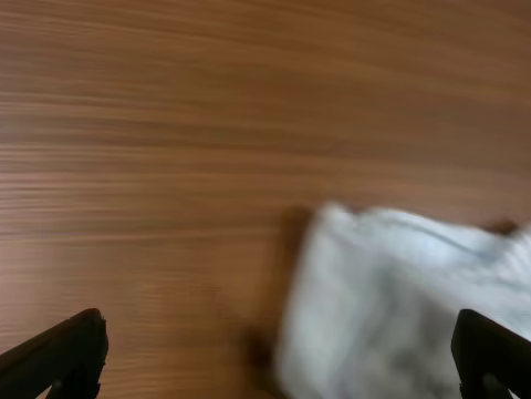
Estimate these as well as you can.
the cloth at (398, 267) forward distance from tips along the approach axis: 9.9 cm
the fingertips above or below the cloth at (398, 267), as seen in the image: below
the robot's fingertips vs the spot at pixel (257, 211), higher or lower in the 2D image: lower
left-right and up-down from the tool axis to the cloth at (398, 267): 6.8 cm to the right / 5.4 cm down
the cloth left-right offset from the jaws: 6.8 cm to the right
